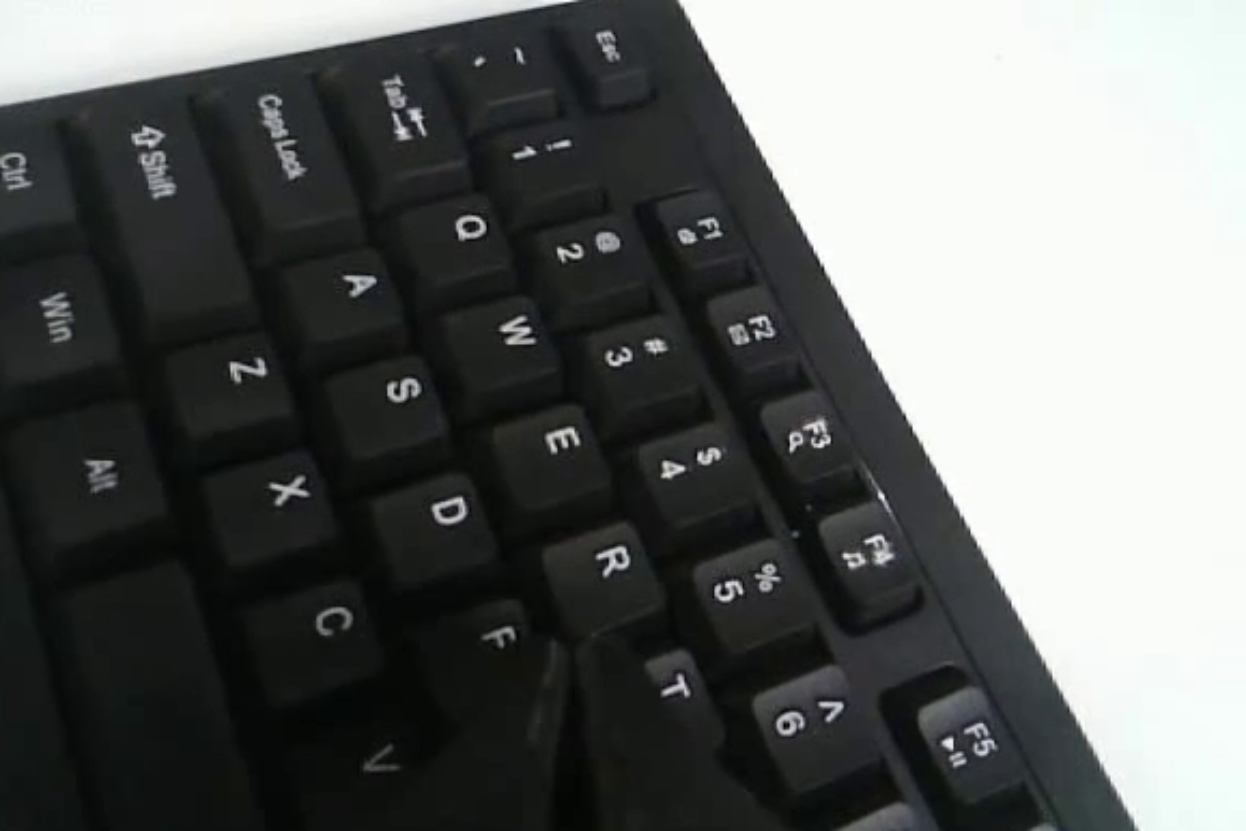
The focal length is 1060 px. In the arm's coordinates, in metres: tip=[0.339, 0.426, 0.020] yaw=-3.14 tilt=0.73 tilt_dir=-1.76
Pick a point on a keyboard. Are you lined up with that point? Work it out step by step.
Keyboard: pixel (295, 375)
Where the gripper would land if lowered straight down: (547, 780)
Offset right in the image ≈ -0.037 m
Offset up in the image ≈ 0.054 m
Image right, in the arm's axes = (cos(yaw), sin(yaw)) = (cos(-3.14), sin(-3.14)) = (-1.000, -0.002)
Image up, in the arm's axes = (-sin(yaw), cos(yaw)) = (0.002, -1.000)
Move = offset right * image right + offset up * image up = -0.037 * (-1.000, -0.002) + 0.054 * (0.002, -1.000) = (0.037, -0.054) m
New position = tip + move = (0.339, 0.426) + (0.037, -0.054) = (0.376, 0.372) m
Length of the move = sqrt(0.037^2 + (-0.054)^2) = 0.065 m
Lined up (within 0.02 m)? 0.065 >= 0.02, so no
